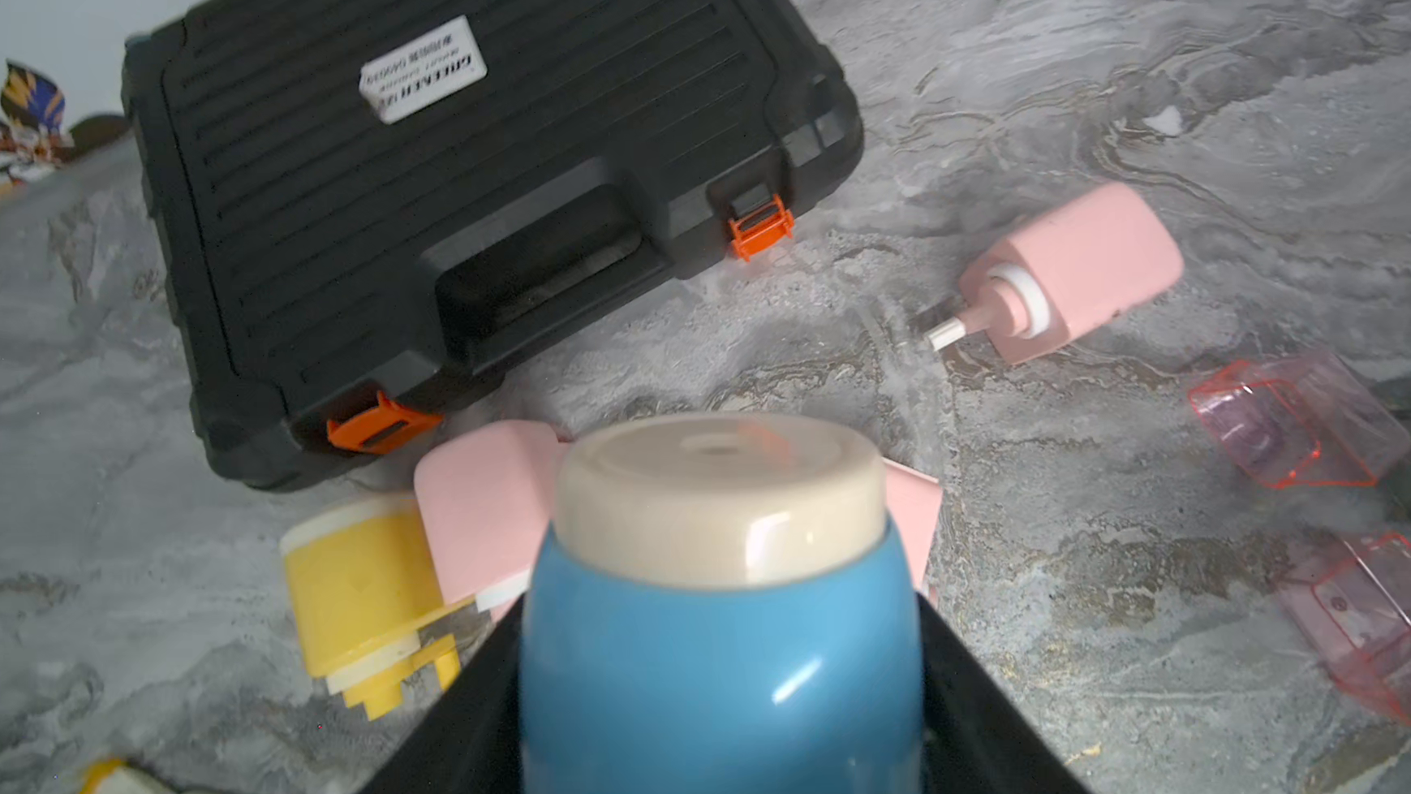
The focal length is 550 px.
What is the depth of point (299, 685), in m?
0.302
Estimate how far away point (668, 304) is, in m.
0.335
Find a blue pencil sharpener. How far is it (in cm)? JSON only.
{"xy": [718, 666], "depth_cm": 6.0}
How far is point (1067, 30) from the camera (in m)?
0.355
